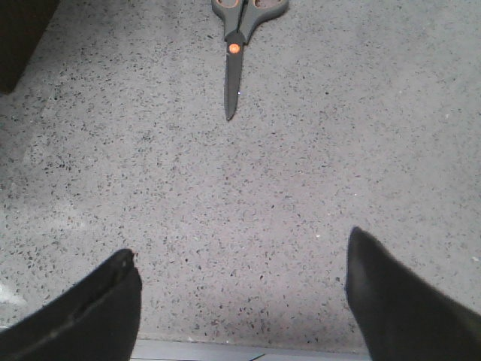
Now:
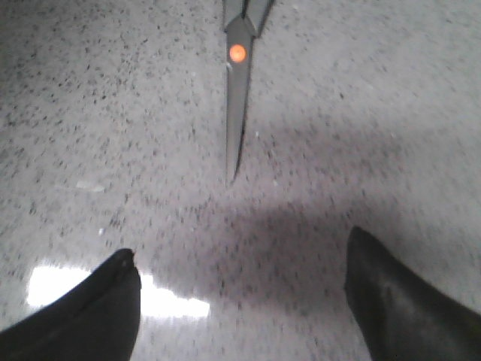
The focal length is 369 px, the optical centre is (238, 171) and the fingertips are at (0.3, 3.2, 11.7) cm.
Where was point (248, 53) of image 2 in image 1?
[241, 50]
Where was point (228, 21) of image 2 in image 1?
[227, 33]
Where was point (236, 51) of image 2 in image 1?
[233, 46]
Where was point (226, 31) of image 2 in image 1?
[226, 40]
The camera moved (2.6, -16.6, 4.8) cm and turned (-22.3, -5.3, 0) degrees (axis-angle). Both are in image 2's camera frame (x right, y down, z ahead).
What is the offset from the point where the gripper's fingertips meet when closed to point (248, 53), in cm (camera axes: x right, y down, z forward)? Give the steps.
Match in image 1: (241, 50)
Lens distortion: small
With the camera's turn undone = (241, 50) rotated by (22.3, 5.3, 0) degrees = (281, -145)
Shift in y = -145 − 53 = -198 px
Pixels from centre = -145 − 171 = -316 px
Depth = (focal length × move down − pixels from centre × move ahead) / shift = (369 × (-16.6) − (-316) × 4.8) / (-198) = (-6125.4 − (-1516.8)) / (-198) = -4608.6 / (-198) = 23.3 cm
Right of the camera = (x − centre x) × depth / focal length = (248 − 238) × 23.3 / 369 = 0.6 cm
Down from the camera = (y − centre y) × depth / focal length = (53 − 171) × 23.3 / 369 = -7.5 cm
Offset = (right, down, depth) − fingertips = (0.6, -7.5, 23.3) − (0.3, 3.2, 11.7) = (0.3, -10.7, 11.6) cm
Would closing now pinch that exact spot? no
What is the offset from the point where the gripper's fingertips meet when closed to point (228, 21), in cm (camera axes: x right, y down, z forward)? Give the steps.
Match in image 1: (227, 33)
Lens distortion: small
With the camera's turn undone = (227, 33) rotated by (22.3, 5.3, 0) degrees = (263, -171)
Shift in y = -171 − 21 = -192 px
Pixels from centre = -171 − 171 = -342 px
Depth = (focal length × move down − pixels from centre × move ahead) / shift = (369 × (-16.6) − (-342) × 4.8) / (-192) = (-6125.4 − (-1641.6)) / (-192) = -4483.8 / (-192) = 23.4 cm
Right of the camera = (x − centre x) × depth / focal length = (228 − 238) × 23.4 / 369 = -0.6 cm
Down from the camera = (y − centre y) × depth / focal length = (21 − 171) × 23.4 / 369 = -9.5 cm
Offset = (right, down, depth) − fingertips = (-0.6, -9.5, 23.4) − (0.3, 3.2, 11.7) = (-0.9, -12.7, 11.7) cm
Would closing now pinch that exact spot? no
